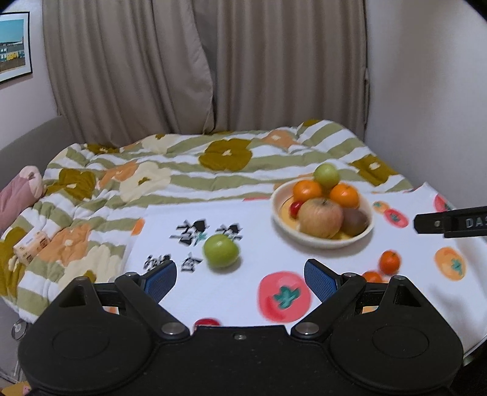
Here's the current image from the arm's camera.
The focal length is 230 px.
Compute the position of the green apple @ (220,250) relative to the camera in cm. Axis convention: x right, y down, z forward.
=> (-2.8, 5.6, 31.9)
